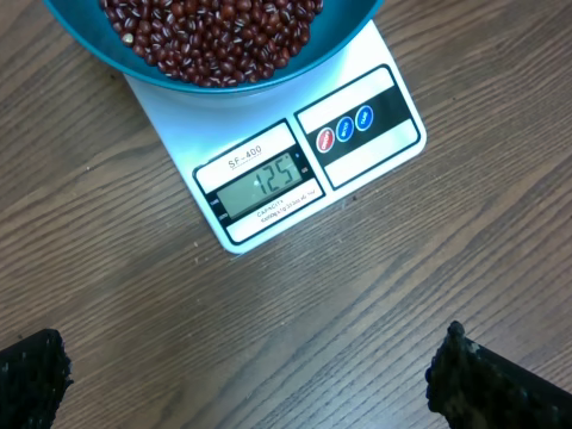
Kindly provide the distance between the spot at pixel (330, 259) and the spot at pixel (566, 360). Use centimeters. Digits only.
18.7

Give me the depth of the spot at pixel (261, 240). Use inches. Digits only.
9.7

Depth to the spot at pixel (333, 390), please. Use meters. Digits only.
0.269

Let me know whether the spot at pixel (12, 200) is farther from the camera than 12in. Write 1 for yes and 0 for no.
0

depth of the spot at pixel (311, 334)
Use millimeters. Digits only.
266

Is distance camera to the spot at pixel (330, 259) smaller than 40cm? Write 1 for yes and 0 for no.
1

